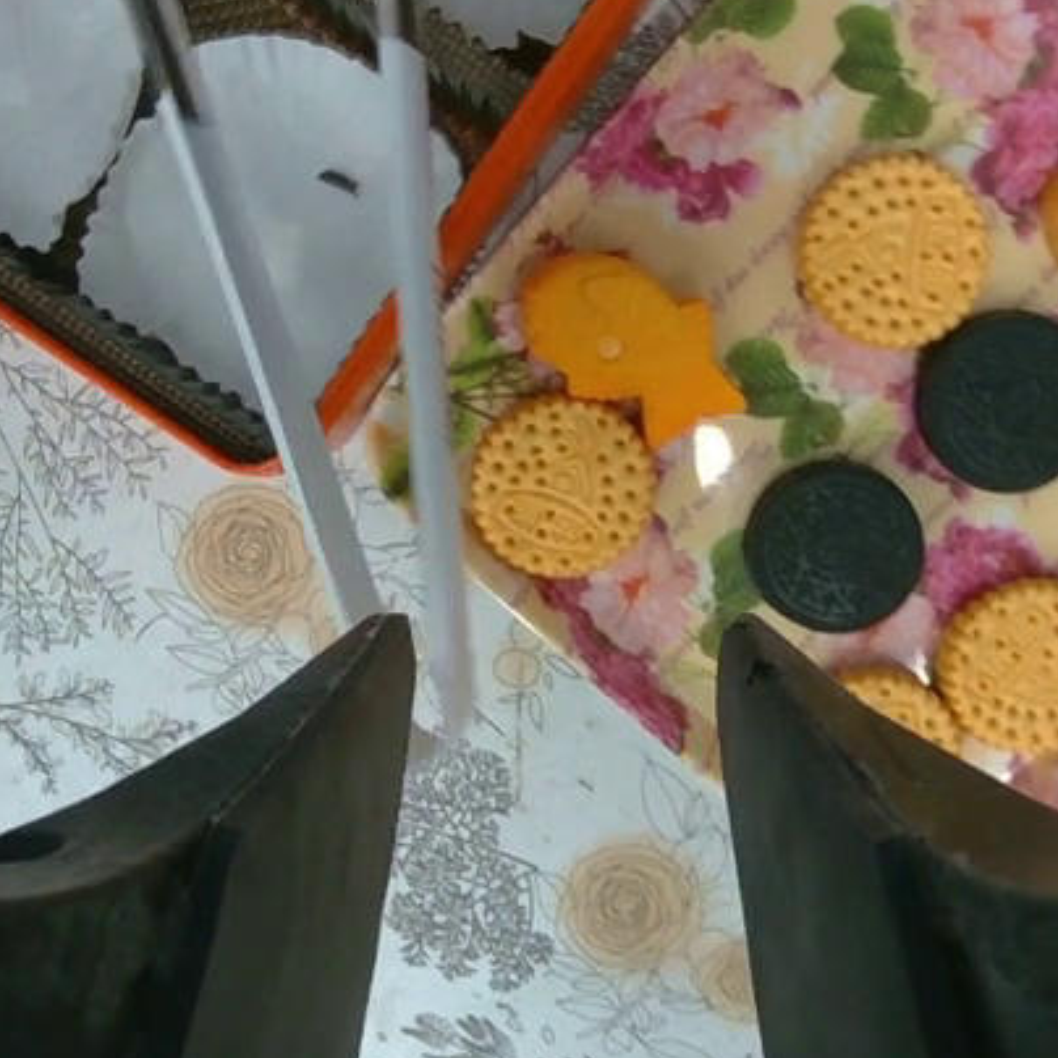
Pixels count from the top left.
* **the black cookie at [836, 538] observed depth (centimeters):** 29.3
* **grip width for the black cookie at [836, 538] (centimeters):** 4.6
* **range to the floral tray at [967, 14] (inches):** 11.4
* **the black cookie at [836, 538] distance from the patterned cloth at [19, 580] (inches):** 8.8
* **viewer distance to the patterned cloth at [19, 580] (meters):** 0.316
